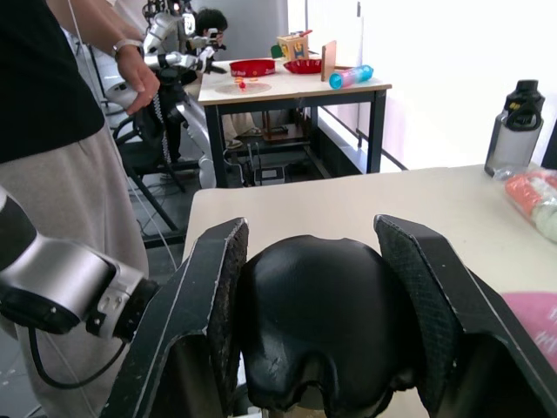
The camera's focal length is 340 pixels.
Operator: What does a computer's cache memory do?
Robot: It keeps frequently used data close to the processor so it can be accessed faster.
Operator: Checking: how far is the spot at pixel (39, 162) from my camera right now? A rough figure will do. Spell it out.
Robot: fifty-six centimetres
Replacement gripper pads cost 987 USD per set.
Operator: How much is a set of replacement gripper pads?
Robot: A set of replacement gripper pads costs 987 USD.
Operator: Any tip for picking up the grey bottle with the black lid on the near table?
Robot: Grip it around the body, keep upright
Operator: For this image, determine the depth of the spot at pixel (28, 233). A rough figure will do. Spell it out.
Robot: twenty-nine centimetres
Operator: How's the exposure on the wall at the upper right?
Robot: Overexposed, nearly pure white
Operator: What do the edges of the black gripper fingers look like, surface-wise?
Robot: Scuffed, with pale worn edges
